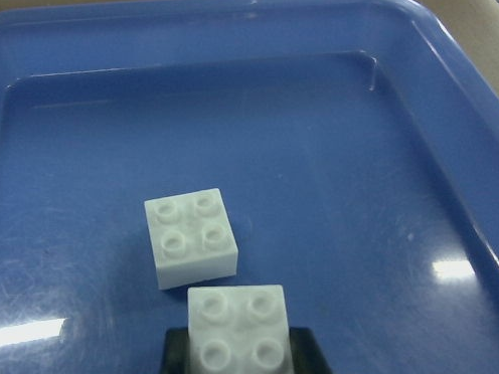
(1) Can you tell whether the loose block seen at (190, 235) is broader than 0.062 metres?
A. Yes B. No
Solution: B. No
(2) Report the depth value at the held block seen at (239, 339).
A. 0.08 metres B. 0.14 metres
Solution: B. 0.14 metres
(3) I want to know how far the loose block seen at (190, 235) is from the held block seen at (239, 339).
A. 0.02 metres B. 0.05 metres C. 0.03 metres
Solution: B. 0.05 metres
